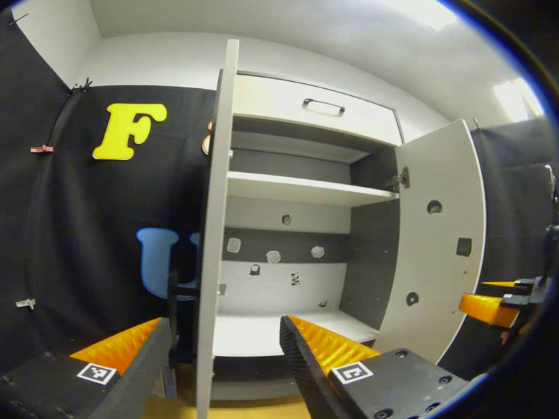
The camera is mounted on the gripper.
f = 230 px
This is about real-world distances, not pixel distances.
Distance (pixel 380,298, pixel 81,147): 58.4 cm
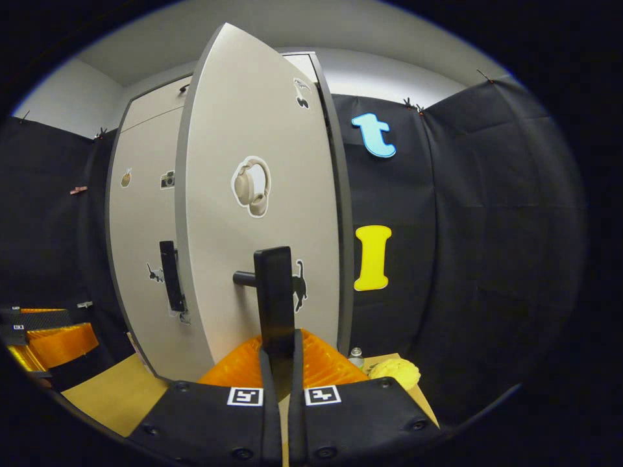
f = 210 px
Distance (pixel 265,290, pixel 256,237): 3.9 cm
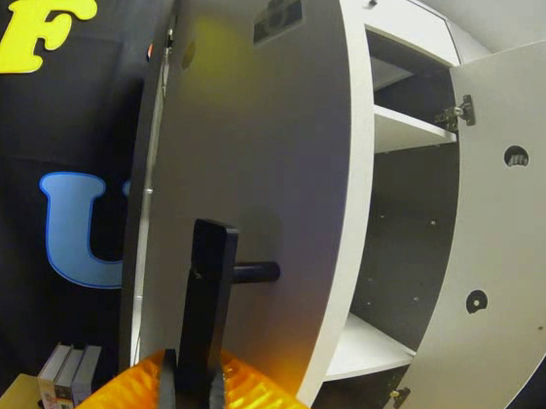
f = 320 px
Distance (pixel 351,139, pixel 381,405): 28.8 cm
